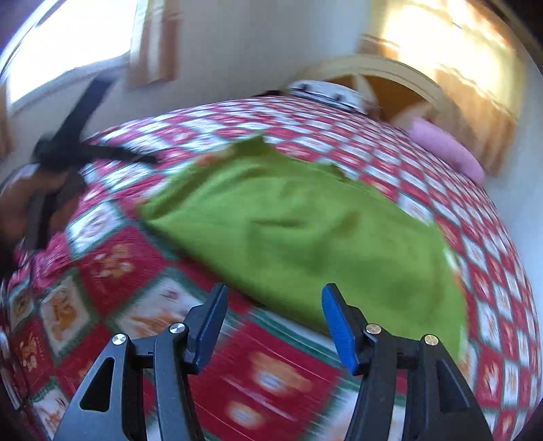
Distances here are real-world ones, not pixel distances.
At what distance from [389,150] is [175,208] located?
0.723 m

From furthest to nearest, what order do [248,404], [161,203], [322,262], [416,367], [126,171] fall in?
[126,171]
[161,203]
[322,262]
[248,404]
[416,367]

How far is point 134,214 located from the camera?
23.3 cm

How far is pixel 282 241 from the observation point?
212 millimetres

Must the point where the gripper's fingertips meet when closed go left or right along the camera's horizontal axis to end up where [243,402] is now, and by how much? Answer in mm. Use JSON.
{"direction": "left", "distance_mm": 22}

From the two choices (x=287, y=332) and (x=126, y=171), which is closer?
(x=287, y=332)

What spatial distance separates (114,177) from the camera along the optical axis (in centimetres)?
29.2

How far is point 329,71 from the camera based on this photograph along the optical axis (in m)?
1.314

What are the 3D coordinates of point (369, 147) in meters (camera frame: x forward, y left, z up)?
(0.587, -0.314, 0.279)

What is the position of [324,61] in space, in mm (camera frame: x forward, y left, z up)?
(1276, -441, 1458)

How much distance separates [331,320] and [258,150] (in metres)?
0.330

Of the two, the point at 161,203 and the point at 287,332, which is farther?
the point at 161,203

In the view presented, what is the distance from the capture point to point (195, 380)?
0.116 meters

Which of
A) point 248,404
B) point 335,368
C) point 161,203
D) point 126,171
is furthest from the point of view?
point 126,171

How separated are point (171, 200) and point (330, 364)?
255 millimetres

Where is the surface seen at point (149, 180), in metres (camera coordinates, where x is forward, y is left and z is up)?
(0.297, 0.206, 0.089)

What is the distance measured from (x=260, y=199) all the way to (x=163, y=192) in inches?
5.26

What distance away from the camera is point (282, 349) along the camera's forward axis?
146 millimetres

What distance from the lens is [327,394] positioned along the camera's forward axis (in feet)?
0.392

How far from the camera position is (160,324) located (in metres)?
0.147

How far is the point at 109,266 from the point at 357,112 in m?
1.451

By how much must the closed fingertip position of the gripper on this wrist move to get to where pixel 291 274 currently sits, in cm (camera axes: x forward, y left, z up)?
(6.4, -1.7, -0.2)

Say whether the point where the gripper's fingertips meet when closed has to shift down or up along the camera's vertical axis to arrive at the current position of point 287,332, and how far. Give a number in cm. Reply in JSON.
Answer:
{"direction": "down", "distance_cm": 4.4}

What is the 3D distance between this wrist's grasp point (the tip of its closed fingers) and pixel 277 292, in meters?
0.051

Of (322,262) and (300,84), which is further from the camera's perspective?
(300,84)

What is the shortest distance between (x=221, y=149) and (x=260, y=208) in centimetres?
15.2

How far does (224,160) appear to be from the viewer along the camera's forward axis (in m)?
0.314
